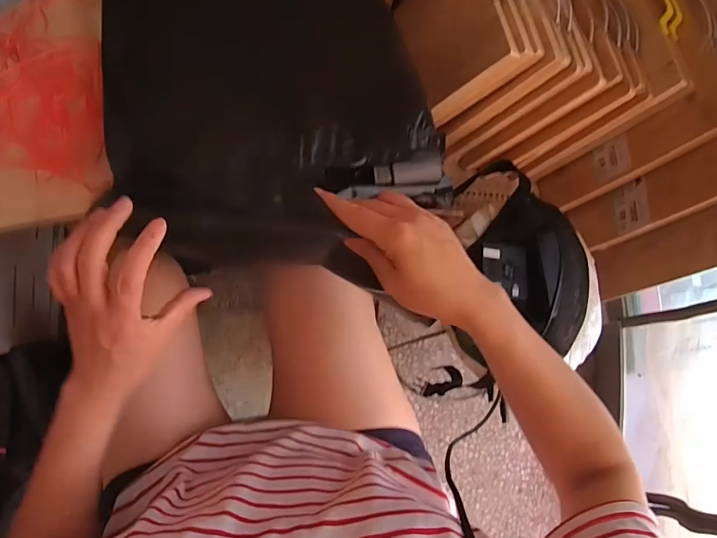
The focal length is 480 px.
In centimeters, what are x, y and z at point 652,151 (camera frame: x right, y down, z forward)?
(50.6, -19.4, 68.8)

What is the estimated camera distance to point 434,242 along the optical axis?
37.4 centimetres

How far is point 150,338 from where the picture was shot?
34.6 centimetres

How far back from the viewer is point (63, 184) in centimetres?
48.8

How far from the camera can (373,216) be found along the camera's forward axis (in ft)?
1.248

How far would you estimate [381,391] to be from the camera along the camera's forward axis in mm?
530

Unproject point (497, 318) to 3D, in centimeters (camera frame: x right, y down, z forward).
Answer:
(11.0, 3.8, 36.5)

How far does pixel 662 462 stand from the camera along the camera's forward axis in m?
0.803

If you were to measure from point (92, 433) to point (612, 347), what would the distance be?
3.359ft

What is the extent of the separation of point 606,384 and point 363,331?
73.8 cm

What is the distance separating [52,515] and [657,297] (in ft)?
4.229

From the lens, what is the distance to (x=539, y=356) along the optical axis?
1.177ft

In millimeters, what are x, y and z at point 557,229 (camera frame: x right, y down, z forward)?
(296, -59, 667)

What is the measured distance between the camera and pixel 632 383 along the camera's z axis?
0.960m

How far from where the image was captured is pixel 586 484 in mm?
335
